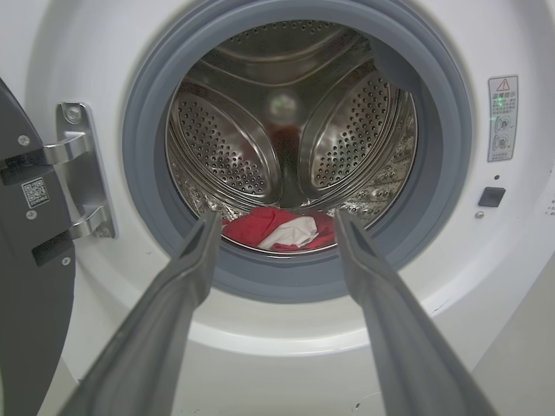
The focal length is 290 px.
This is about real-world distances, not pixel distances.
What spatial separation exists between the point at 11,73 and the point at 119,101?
0.260 feet

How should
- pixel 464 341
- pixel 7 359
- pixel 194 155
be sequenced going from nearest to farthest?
pixel 7 359
pixel 464 341
pixel 194 155

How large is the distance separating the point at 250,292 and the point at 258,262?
5.5 cm

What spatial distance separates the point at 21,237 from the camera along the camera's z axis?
22.2 cm

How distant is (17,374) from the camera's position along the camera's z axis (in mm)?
237

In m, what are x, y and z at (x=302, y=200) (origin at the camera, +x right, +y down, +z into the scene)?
(0.063, -0.019, 0.744)

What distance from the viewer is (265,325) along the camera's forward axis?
0.40 m

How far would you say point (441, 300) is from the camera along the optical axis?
0.36 metres

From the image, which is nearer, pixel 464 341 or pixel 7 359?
pixel 7 359

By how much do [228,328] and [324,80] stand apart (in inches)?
19.80

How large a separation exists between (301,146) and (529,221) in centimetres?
45.9

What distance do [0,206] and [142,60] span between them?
153 mm

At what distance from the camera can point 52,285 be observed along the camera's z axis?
25.5cm

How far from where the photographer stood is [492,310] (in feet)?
1.19

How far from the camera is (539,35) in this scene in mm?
213

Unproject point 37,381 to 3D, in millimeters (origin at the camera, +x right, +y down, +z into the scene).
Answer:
(-220, 159, 260)

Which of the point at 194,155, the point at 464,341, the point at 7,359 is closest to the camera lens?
the point at 7,359

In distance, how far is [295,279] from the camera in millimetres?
380

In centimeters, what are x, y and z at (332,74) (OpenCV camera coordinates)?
(11.4, -27.7, 59.0)

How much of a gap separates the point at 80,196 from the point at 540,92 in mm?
444

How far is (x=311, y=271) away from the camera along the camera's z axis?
1.289 ft

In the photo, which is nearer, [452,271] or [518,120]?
[518,120]
